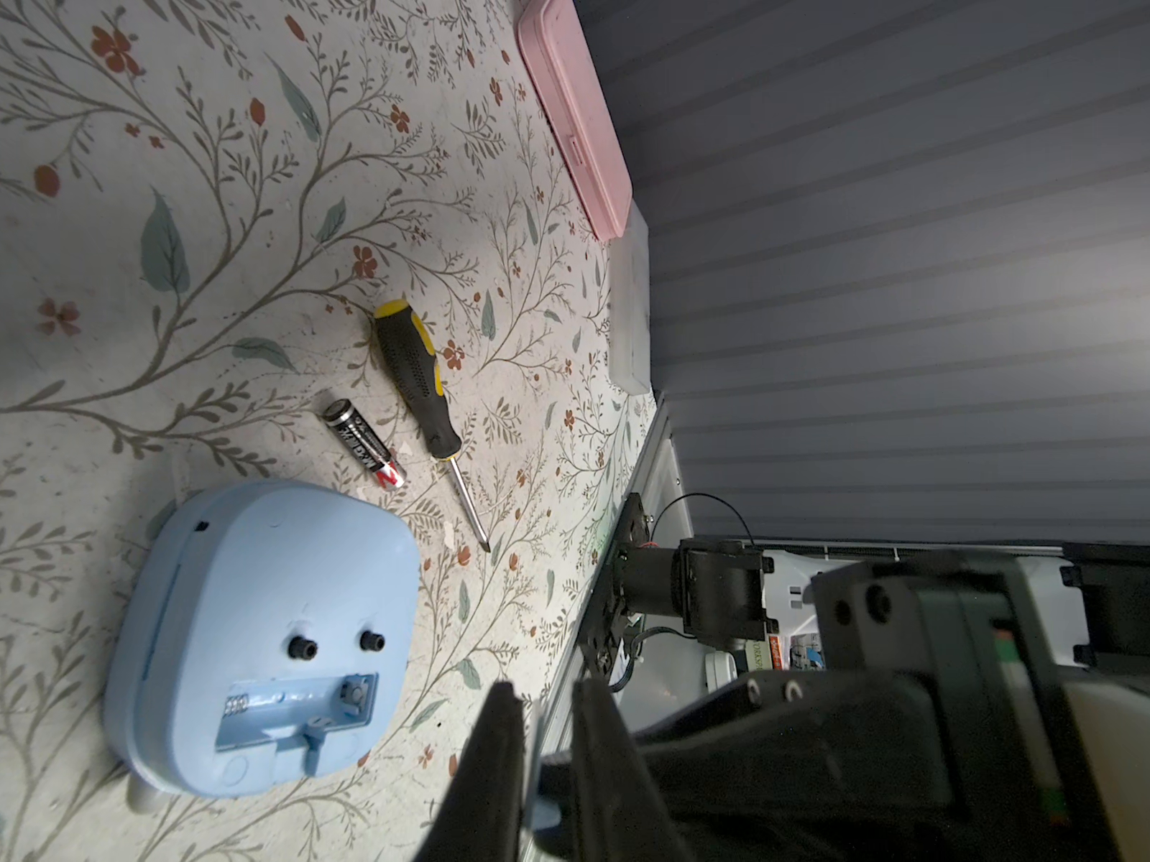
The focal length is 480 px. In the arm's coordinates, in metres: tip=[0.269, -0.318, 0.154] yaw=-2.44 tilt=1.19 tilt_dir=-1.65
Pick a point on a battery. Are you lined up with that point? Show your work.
Battery: pixel (362, 445)
Going straight down, the gripper lands at: (251, 658)
Offset right in the image ~ 0.054 m
Offset up in the image ~ 0.075 m
Image right, in the arm's axes = (cos(yaw), sin(yaw)) = (cos(-2.44), sin(-2.44)) = (-0.764, -0.645)
Image up, in the arm's axes = (-sin(yaw), cos(yaw)) = (0.645, -0.764)
Move = offset right * image right + offset up * image up = 0.054 * (-0.764, -0.645) + 0.075 * (0.645, -0.764) = (0.007, -0.092) m
Goal = tip + move = (0.269, -0.318) + (0.007, -0.092) = (0.276, -0.410) m
Length of the move = sqrt(0.007**2 + (-0.092)**2) = 0.092 m
Lined up (within 0.02 m)? 0.092 >= 0.02, so no
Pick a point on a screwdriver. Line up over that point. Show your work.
Screwdriver: pixel (425, 404)
Going straight down, the gripper lands at: (251, 658)
Offset right in the image ~ 0.086 m
Offset up in the image ~ 0.100 m
Image right, in the arm's axes = (cos(yaw), sin(yaw)) = (cos(-2.44), sin(-2.44)) = (-0.764, -0.645)
Image up, in the arm's axes = (-sin(yaw), cos(yaw)) = (0.645, -0.764)
Move = offset right * image right + offset up * image up = 0.086 * (-0.764, -0.645) + 0.100 * (0.645, -0.764) = (-0.001, -0.132) m
Goal = tip + move = (0.269, -0.318) + (-0.001, -0.132) = (0.268, -0.450) m
Length of the move = sqrt((-0.001)**2 + (-0.132)**2) = 0.132 m
Lined up before moving (within 0.02 m)? 0.132 >= 0.02, so no
